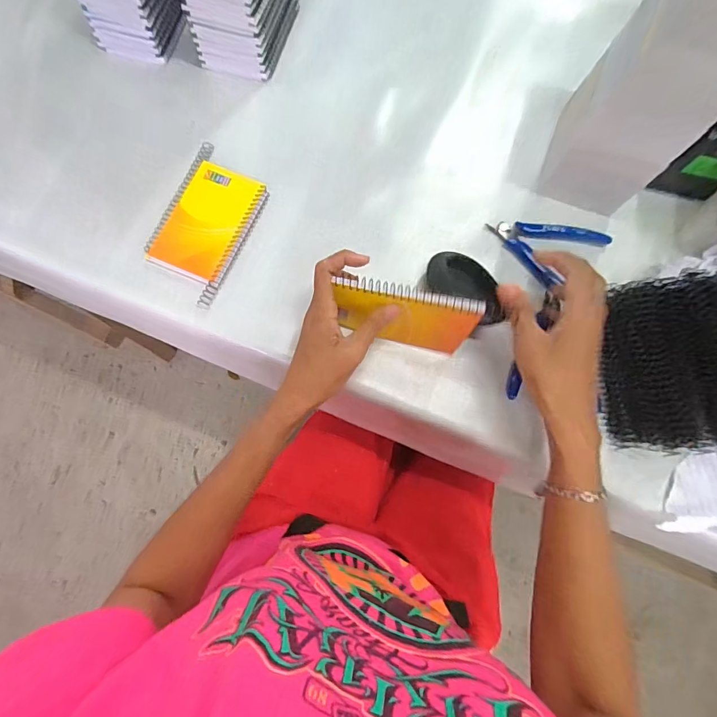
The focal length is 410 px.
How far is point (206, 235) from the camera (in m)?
0.434
